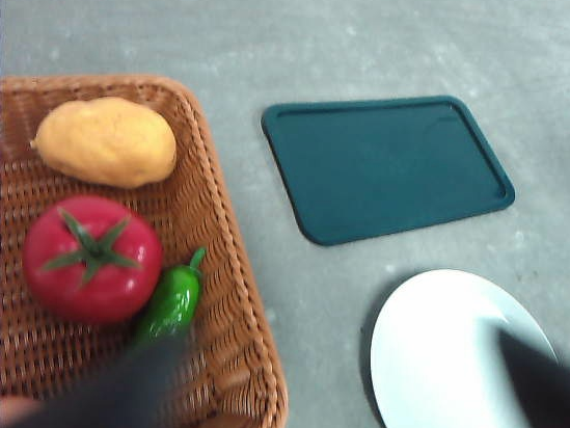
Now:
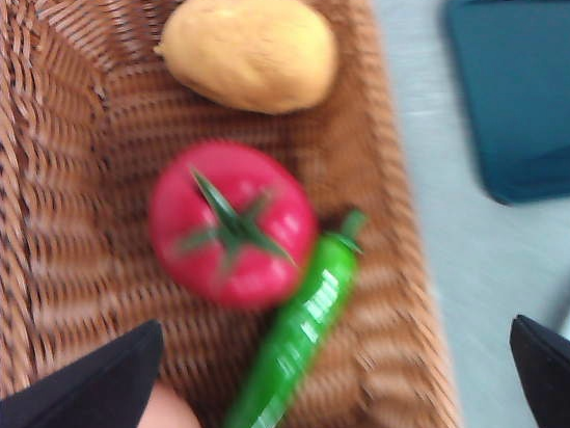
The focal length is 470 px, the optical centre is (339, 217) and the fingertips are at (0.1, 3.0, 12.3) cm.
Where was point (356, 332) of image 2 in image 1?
[210, 350]
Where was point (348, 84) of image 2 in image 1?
[188, 161]
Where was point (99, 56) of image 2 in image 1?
out of view
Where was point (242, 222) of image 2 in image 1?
[101, 248]
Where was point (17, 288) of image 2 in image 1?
out of view
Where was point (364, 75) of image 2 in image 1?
[200, 152]
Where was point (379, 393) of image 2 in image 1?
[228, 389]
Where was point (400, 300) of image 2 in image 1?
[236, 303]
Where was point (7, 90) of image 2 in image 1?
out of view
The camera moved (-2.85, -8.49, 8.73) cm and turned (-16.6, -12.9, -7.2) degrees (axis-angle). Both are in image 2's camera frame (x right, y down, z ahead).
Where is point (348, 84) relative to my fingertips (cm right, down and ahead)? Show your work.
Match in image 1: (188, 161)
Lens distortion: small
With the camera's turn undone = (188, 161) rotated by (16.6, 12.9, 7.2) degrees = (309, 6)
Parallax in y = 6 - 84 = -78 px
Pixels from centre = 6 - 217 = -211 px
Depth = (focal length × move down - pixels from centre × move ahead) / parallax = (470 × (-8.49) - (-211) × 8.73) / (-78) = (-3990.3 - (-1842.03)) / (-78) = -2148.27 / (-78) = 27.5 cm
Right of the camera = (x - centre x) × depth / focal length = (348 - 339) × 27.5 / 470 = 0.5 cm
Down from the camera = (y - centre y) × depth / focal length = (84 - 217) × 27.5 / 470 = -7.8 cm
Offset = (right, down, depth) - fingertips = (0.5, -7.8, 27.5) - (0.1, 3.0, 12.3) = (0.4, -10.8, 15.2) cm
Between the fingers? no
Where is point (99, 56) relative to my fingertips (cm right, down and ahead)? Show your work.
Match in image 1: out of view, so can't triangulate
Depth by eye ≈ 28.1 cm
Right of the camera ≈ -14.2 cm
Down from the camera ≈ -9.6 cm
Offset = (right, down, depth) - fingertips = (-14.2, -9.6, 28.1) - (0.1, 3.0, 12.3) = (-14.3, -12.6, 15.8) cm
Between the fingers? no
